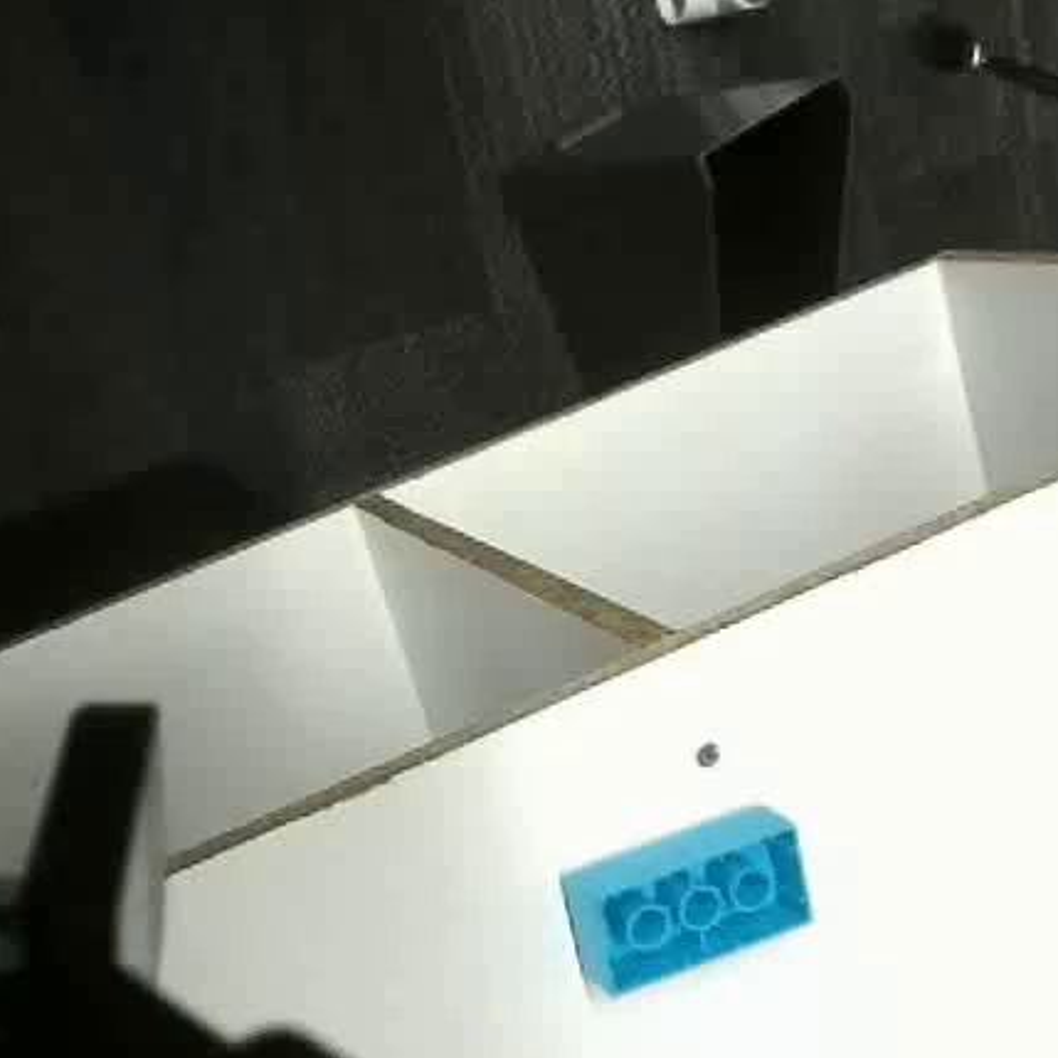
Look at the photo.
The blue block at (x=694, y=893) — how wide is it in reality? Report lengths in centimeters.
3.7
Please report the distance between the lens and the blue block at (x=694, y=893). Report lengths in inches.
20.1
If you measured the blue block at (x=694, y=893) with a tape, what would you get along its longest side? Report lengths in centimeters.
7.0
